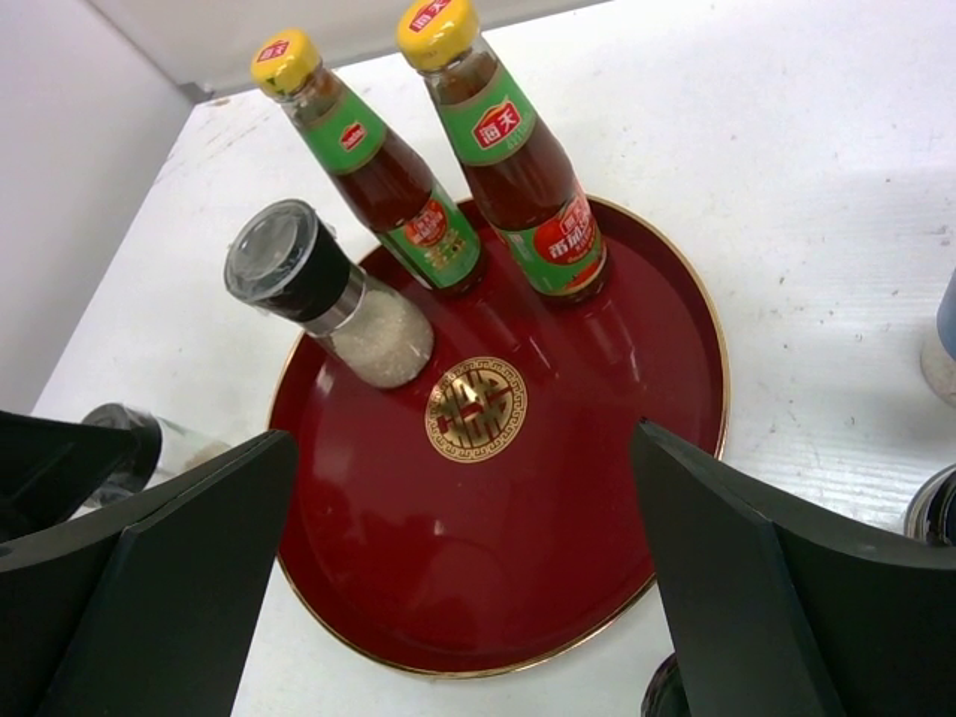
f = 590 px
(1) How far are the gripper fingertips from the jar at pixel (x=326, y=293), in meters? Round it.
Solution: I estimate 0.20 meters.
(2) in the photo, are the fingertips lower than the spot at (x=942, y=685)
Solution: No.
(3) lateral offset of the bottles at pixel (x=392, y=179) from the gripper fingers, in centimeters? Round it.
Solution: Just about 4 centimeters left.
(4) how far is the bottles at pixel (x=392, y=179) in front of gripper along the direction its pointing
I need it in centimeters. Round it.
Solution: 20 centimeters from the fingertips.
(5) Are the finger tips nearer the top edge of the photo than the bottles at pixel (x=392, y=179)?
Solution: No.
